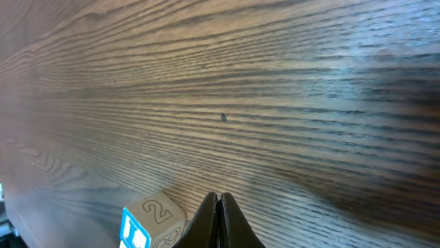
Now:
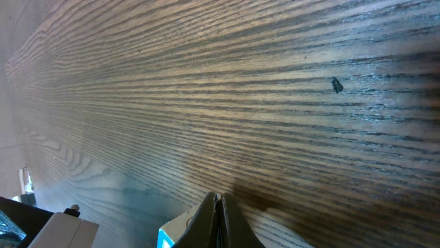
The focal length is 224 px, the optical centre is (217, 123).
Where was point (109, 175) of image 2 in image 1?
[87, 177]
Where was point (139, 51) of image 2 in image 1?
[115, 82]
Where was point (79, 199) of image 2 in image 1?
[56, 202]
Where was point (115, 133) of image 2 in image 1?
[94, 142]
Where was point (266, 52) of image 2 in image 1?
[191, 94]
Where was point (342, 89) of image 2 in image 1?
[226, 120]
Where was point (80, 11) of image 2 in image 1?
[68, 43]
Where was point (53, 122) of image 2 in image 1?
[35, 131]
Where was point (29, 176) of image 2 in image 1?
[1, 184]
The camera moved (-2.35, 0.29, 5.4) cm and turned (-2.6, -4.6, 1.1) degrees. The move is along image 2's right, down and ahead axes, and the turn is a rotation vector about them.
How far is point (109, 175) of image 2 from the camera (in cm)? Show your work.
In image 1: (87, 177)
Lens distortion: small
With the camera's turn undone = (87, 177) rotated by (2.6, 4.6, -1.1) degrees = (112, 167)
Disparity in y = 167 - 175 = -8 px, too small to triangulate
Estimated depth: about 21.1 cm
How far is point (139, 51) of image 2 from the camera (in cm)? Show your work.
In image 1: (115, 82)
Lens distortion: small
With the camera's turn undone = (115, 82) rotated by (2.6, 4.6, -1.1) degrees = (134, 75)
Disparity in y = 75 - 51 = 24 px
Pixels from centre = 75 - 123 = -48 px
Depth = (focal length * move down - pixels from centre * move ahead) / disparity = (224 * 0.29 - (-48) * 5.4) / 24 = (64.96 - (-259.2)) / 24 = 324.16 / 24 = 13.5 cm
